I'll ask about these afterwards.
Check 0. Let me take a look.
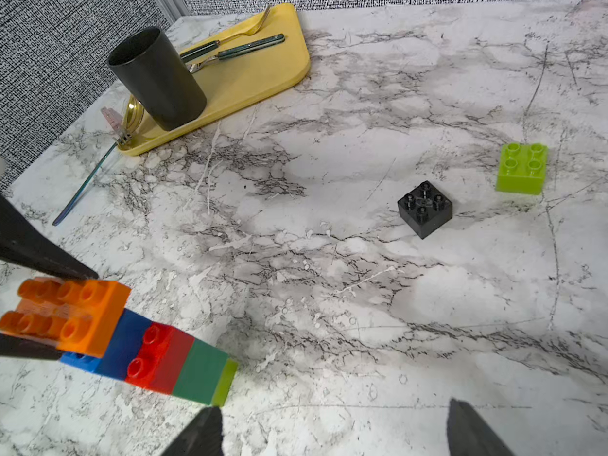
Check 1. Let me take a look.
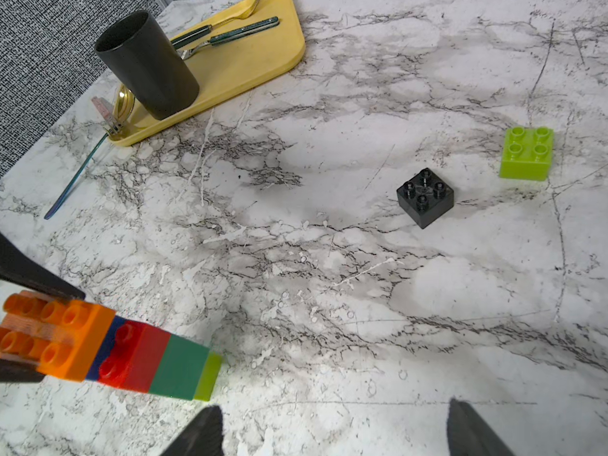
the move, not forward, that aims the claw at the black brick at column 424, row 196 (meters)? 0.069 meters to the right / 0.005 meters up
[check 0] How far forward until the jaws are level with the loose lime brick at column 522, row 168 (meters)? 0.192 meters
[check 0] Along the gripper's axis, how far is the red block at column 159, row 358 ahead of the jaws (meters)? 0.069 meters
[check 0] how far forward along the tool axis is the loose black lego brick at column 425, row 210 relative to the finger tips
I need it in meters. 0.181 meters
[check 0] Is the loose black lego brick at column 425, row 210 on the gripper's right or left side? right
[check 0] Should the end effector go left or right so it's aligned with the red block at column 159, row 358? left
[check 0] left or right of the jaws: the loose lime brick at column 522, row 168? right
